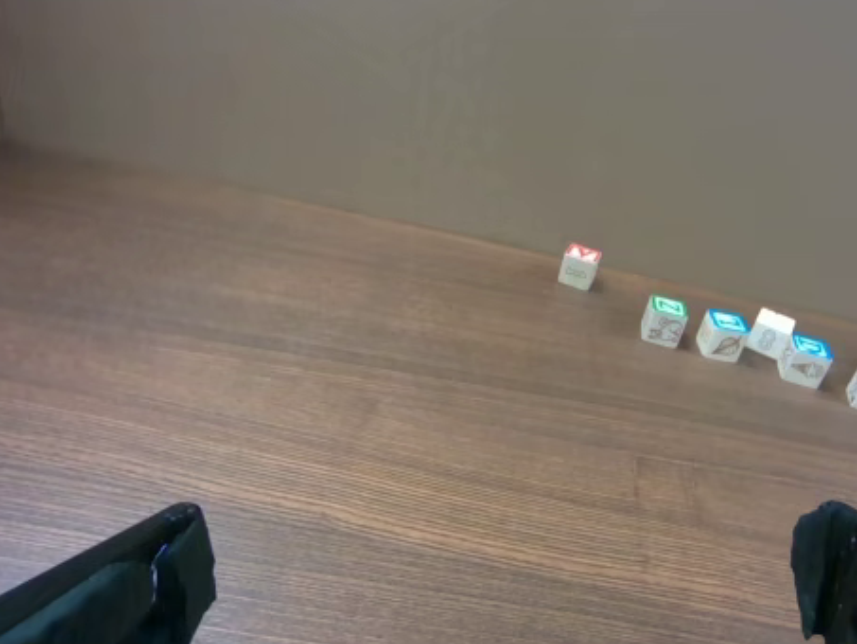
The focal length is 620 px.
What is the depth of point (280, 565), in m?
0.268
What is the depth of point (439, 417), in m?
0.377
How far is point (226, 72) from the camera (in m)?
0.569
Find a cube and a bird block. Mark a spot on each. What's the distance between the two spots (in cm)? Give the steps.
Cube: pixel (725, 326), depth ~ 49.9 cm
Bird block: pixel (666, 317), depth ~ 50.0 cm
Gap in the image plane ~ 4.8 cm
Depth gap = 50.0 - 49.9 = 0.1 cm
Distance = sqrt(gap in the image plane**2 + depth gap**2) = sqrt(4.8**2 + 0.1**2) = 4.8 cm
